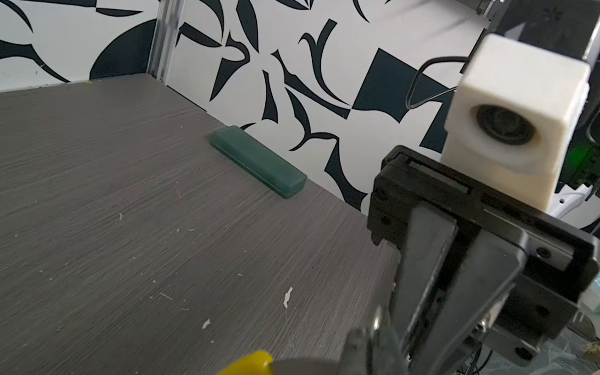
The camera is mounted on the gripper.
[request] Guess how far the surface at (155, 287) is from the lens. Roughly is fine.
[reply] 48 centimeters
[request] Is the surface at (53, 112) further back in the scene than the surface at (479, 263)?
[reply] yes
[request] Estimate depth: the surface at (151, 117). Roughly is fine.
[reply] 75 centimeters
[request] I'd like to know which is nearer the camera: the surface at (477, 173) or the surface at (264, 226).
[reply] the surface at (477, 173)
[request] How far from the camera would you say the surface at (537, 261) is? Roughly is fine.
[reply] 14 centimeters
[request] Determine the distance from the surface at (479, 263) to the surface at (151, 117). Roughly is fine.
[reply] 73 centimeters
